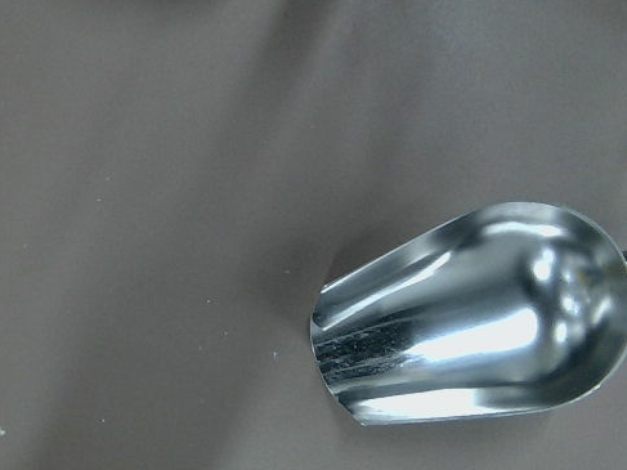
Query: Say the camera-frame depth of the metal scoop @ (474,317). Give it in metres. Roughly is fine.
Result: 0.28 m
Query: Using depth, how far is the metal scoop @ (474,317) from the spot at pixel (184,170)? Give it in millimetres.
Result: 161 mm
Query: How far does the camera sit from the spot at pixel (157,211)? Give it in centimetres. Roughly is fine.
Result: 30 cm
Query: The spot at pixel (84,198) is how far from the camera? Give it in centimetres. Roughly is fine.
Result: 30 cm
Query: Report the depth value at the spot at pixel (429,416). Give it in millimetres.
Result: 279 mm
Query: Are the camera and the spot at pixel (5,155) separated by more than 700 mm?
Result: nope
